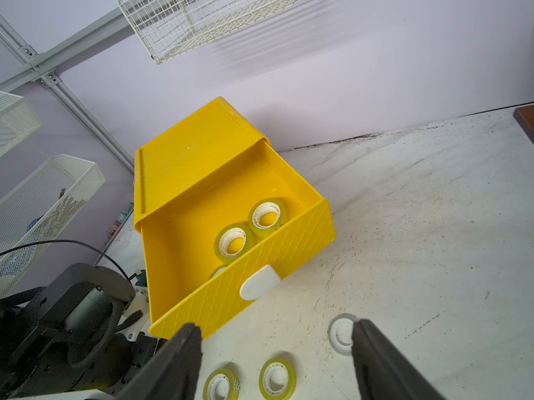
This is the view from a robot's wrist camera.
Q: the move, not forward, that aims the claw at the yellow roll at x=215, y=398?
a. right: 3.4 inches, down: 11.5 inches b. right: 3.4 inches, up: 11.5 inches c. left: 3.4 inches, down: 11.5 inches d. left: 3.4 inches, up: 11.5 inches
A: c
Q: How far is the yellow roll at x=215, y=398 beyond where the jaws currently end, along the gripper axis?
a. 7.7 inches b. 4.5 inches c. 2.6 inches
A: b
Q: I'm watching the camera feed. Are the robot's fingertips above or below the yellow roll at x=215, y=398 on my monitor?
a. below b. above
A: b
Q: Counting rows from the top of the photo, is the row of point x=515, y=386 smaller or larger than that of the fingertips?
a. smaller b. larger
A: b
